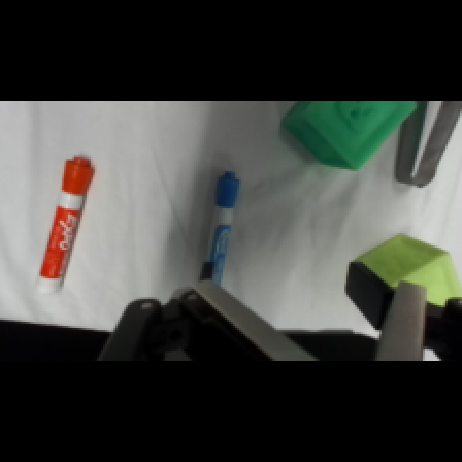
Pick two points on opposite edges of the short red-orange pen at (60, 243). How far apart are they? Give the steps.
Actual span ≈ 12.2 cm
Edges: (50, 291), (81, 157)
Span in the image = √((81 − 50)² + (291 − 157)²) = 138 px
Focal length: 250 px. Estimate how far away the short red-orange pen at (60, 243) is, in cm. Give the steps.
Depth = focal length × actual span ÷ span in the image = 250 × 12.2 ÷ 138 = 22.1 cm
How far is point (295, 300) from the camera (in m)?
0.261
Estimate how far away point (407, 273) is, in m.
0.209
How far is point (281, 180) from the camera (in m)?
0.224
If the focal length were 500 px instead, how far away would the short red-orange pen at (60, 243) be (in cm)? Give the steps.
Depth = focal length × actual span ÷ span in the image = 500 × 12.2 ÷ 138 = 44.2 cm
